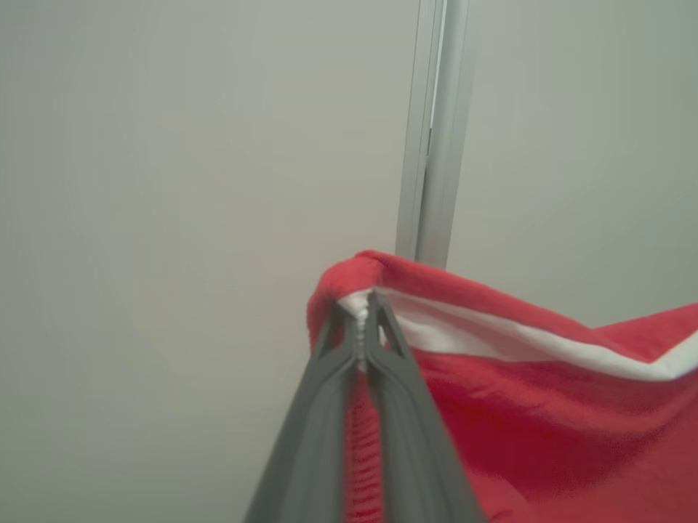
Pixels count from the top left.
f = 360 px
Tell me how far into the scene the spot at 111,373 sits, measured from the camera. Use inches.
13.0 inches
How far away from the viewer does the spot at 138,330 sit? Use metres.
0.330 metres
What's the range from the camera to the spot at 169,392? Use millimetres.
351 millimetres
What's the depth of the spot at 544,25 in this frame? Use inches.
15.2 inches
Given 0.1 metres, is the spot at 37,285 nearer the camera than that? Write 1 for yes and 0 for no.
0
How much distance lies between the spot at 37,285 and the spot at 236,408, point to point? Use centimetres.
20.8 centimetres
